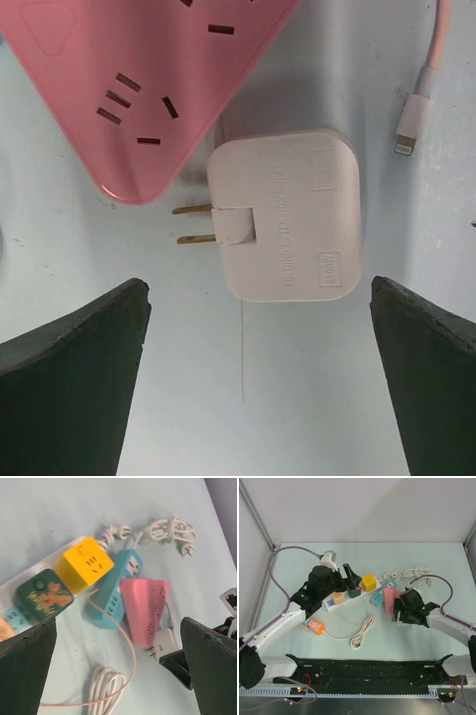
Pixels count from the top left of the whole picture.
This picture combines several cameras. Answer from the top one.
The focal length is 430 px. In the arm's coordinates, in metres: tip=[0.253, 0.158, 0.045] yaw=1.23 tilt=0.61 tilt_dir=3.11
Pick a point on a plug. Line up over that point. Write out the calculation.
Plug: pixel (288, 214)
Spot straight below the gripper: (268, 270)
Offset right in the image ≈ 0.008 m
Offset up in the image ≈ 0.023 m
Image right, in the arm's axes = (cos(yaw), sin(yaw)) = (cos(1.23), sin(1.23)) = (0.334, 0.942)
Image up, in the arm's axes = (-sin(yaw), cos(yaw)) = (-0.942, 0.334)
Move = offset right × image right + offset up × image up = 0.008 × (0.334, 0.942) + 0.023 × (-0.942, 0.334) = (-0.019, 0.015) m
Goal = tip + move = (0.253, 0.158) + (-0.019, 0.015) = (0.234, 0.173) m
Distance to move = √((-0.019)² + 0.015²) = 0.024 m
Already lined up (within 0.02 m)? 0.024 ≥ 0.02, so no
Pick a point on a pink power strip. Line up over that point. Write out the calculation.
Pink power strip: pixel (134, 79)
Spot straight below the gripper: (268, 270)
Offset right in the image ≈ -0.035 m
Offset up in the image ≈ 0.068 m
Image right, in the arm's axes = (cos(yaw), sin(yaw)) = (cos(1.23), sin(1.23)) = (0.334, 0.942)
Image up, in the arm's axes = (-sin(yaw), cos(yaw)) = (-0.942, 0.334)
Move = offset right × image right + offset up × image up = -0.035 × (0.334, 0.942) + 0.068 × (-0.942, 0.334) = (-0.076, -0.010) m
Goal = tip + move = (0.253, 0.158) + (-0.076, -0.010) = (0.177, 0.148) m
Distance to move = √((-0.076)² + (-0.010)²) = 0.077 m
Already lined up (within 0.02 m)? 0.077 ≥ 0.02, so no
